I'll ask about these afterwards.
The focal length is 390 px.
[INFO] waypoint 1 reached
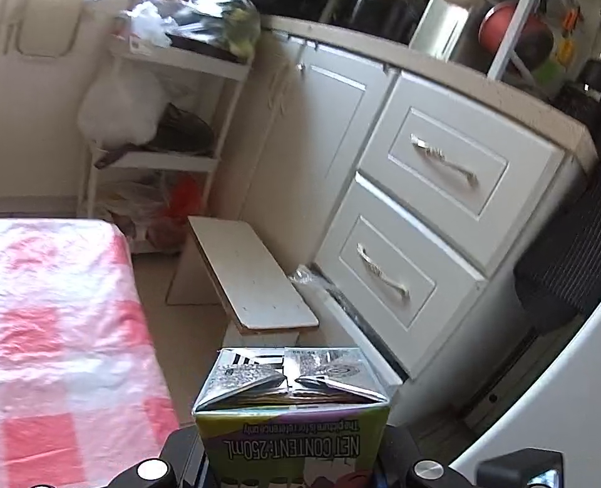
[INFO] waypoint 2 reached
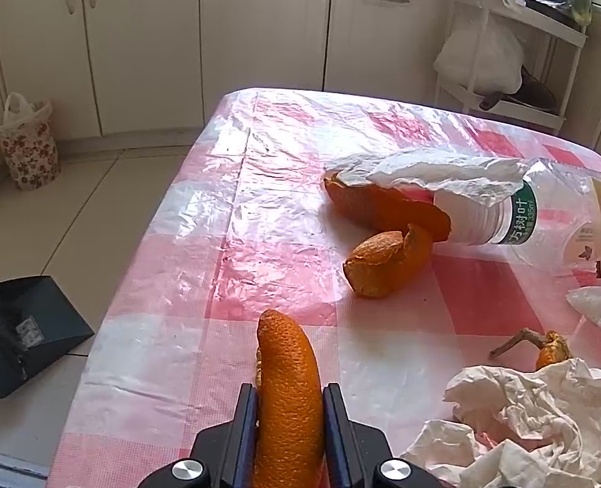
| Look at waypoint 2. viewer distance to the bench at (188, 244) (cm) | 19 |
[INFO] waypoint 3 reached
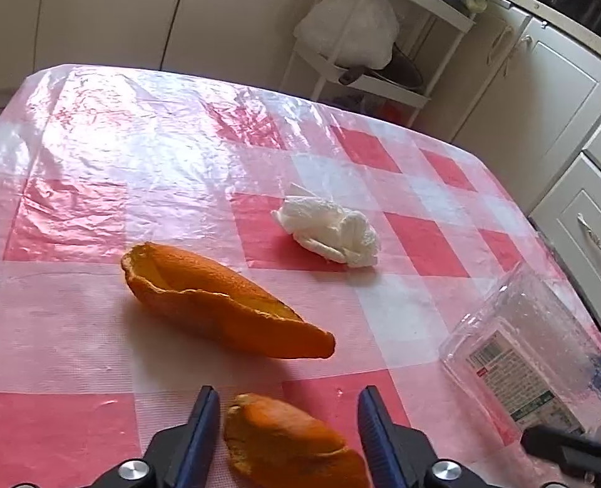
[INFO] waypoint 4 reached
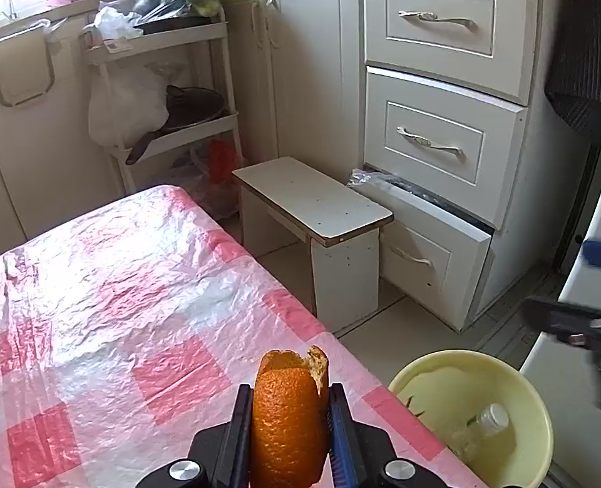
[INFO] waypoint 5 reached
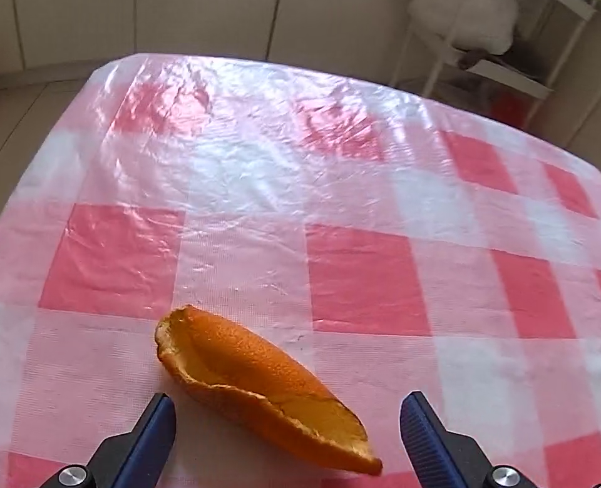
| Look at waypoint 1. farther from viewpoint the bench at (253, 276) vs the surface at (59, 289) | bench at (253, 276) |
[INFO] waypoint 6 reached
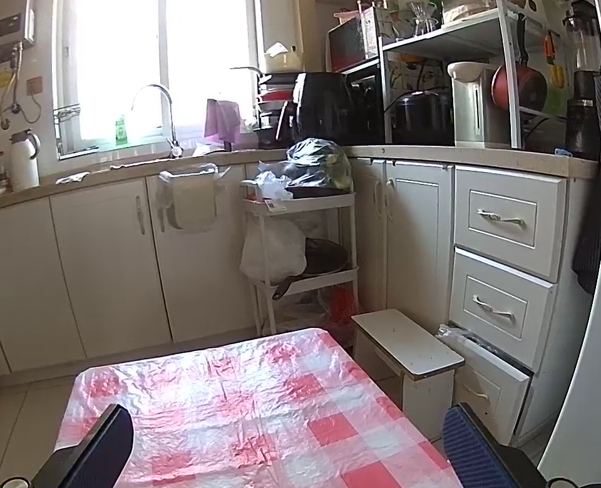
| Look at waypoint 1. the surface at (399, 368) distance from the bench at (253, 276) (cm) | 34 |
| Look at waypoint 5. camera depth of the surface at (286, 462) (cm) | 11 |
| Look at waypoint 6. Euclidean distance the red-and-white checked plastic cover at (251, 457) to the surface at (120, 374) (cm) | 33 |
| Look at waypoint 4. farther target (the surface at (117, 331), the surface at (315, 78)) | surface at (315, 78) |
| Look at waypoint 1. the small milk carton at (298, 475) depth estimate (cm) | 7 |
